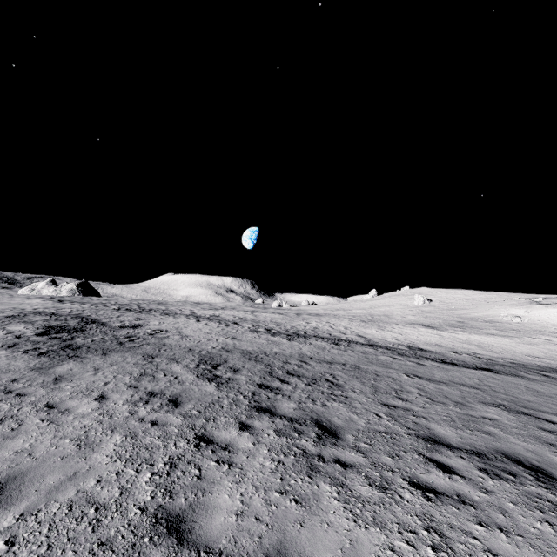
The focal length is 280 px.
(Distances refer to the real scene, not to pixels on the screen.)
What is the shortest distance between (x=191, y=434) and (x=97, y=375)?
18.1 feet

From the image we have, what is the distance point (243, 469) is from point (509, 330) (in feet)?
131

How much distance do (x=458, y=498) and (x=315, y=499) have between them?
2385 millimetres

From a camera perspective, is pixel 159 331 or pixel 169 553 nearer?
pixel 169 553

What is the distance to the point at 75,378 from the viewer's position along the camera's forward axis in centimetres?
895

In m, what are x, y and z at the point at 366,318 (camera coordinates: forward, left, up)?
(46.78, -14.84, -6.65)

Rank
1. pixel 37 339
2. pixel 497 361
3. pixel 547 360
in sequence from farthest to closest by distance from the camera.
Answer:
pixel 547 360, pixel 497 361, pixel 37 339

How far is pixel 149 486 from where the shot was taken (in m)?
4.24

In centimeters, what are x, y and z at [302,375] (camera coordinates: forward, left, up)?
(1152, -99, -401)

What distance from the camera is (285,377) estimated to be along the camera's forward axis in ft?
36.2

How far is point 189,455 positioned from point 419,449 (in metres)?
4.82

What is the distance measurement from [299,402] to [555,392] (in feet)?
39.0

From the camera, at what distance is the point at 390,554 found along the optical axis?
338 cm

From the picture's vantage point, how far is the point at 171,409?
7109 mm

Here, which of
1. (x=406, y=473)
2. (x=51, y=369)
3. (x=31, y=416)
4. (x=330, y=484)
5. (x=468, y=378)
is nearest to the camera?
(x=330, y=484)

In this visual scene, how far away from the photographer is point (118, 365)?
10773 millimetres

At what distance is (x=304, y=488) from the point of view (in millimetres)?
4461

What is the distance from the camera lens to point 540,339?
94.0ft

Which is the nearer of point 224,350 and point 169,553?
point 169,553

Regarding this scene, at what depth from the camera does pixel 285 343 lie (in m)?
20.3

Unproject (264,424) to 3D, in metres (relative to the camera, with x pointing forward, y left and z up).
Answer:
(6.68, 0.34, -3.50)

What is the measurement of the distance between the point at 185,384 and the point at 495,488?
8121 mm

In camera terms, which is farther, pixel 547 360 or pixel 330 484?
pixel 547 360
